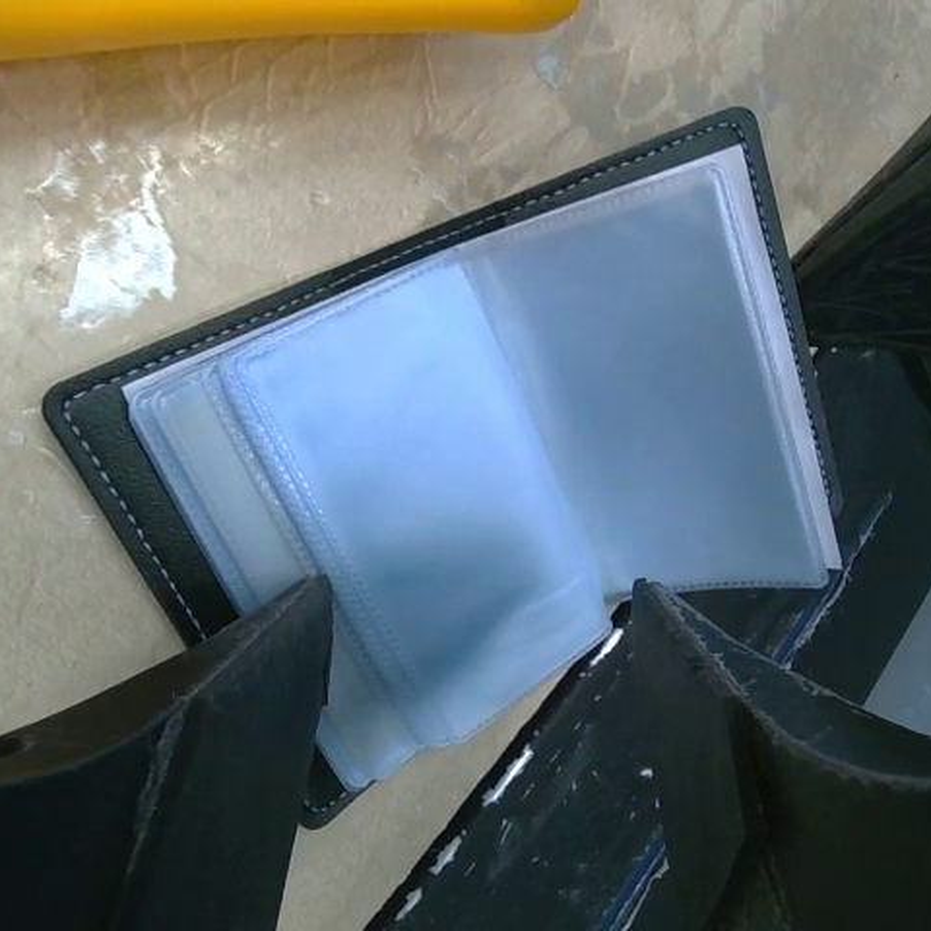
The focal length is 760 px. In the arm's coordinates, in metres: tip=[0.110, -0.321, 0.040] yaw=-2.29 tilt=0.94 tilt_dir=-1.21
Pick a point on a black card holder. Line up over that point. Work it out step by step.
Black card holder: pixel (84, 408)
Going straight down, the gripper lands at: (440, 583)
Error right in the picture ≈ -0.066 m
Error up in the picture ≈ 0.037 m
Picture right, in the arm's axes = (cos(yaw), sin(yaw)) = (cos(-2.29), sin(-2.29)) = (-0.659, -0.752)
Picture up, in the arm's axes = (-sin(yaw), cos(yaw)) = (0.752, -0.659)
Move = error right × picture right + error up × picture up = -0.066 × (-0.659, -0.752) + 0.037 × (0.752, -0.659) = (0.071, 0.025) m
New position = tip + move = (0.110, -0.321) + (0.071, 0.025) = (0.181, -0.296) m
Length of the move = √(0.071² + 0.025²) = 0.075 m
Lined up already (within 0.02 m)? 0.075 ≥ 0.02, so no
